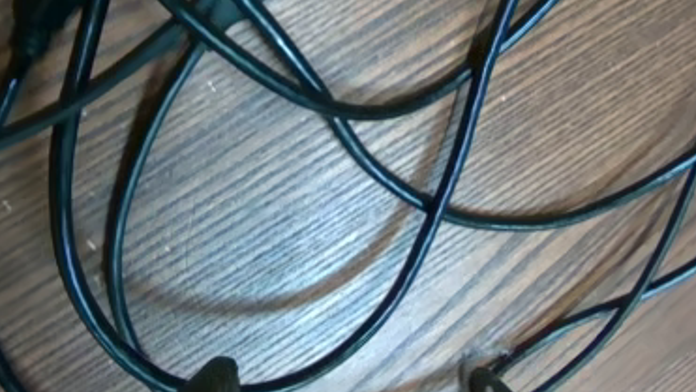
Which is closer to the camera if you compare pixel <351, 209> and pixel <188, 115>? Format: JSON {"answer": "pixel <188, 115>"}
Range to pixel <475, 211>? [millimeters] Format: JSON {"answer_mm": 205}
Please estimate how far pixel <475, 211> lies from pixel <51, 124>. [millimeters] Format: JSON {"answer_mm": 130}
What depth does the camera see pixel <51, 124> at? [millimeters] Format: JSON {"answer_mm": 141}
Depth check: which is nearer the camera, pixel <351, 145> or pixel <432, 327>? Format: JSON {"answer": "pixel <351, 145>"}
